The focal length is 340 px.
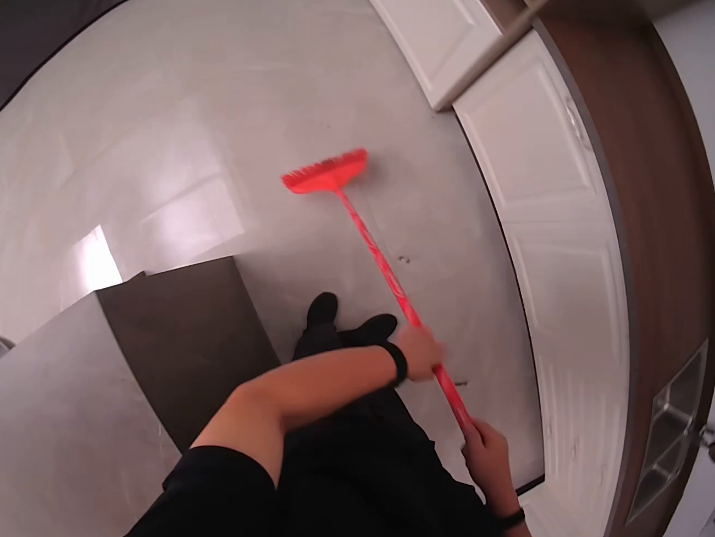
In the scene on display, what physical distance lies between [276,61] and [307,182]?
2.061 ft

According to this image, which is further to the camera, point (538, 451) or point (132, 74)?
point (538, 451)

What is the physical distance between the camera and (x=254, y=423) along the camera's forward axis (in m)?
0.28

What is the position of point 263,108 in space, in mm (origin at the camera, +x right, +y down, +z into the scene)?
(-372, -667, 1245)

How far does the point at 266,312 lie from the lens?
4.190 ft

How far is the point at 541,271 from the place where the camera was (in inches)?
44.59

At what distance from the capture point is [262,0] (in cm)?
119.0

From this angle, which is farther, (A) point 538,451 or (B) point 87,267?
(A) point 538,451

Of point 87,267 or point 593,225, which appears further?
point 87,267

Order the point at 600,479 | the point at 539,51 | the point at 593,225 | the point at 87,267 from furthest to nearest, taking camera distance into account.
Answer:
the point at 87,267 > the point at 600,479 > the point at 593,225 > the point at 539,51

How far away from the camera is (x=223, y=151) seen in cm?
125.9

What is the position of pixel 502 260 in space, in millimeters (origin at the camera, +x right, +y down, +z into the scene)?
(632, -44, 1385)

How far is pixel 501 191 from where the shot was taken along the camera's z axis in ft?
3.94

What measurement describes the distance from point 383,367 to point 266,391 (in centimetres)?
16.9

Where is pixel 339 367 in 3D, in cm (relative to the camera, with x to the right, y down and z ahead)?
(-2.1, 12.1, 40.3)

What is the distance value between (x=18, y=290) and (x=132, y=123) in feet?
3.73

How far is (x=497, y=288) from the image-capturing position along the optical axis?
4.684ft

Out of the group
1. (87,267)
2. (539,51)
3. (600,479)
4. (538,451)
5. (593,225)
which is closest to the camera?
(539,51)

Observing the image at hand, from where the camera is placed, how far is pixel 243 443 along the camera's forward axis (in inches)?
9.97

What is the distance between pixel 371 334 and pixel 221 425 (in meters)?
1.12

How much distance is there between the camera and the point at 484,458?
0.42 meters

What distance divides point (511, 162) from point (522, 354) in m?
0.89

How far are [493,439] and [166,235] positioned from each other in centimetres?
138.6
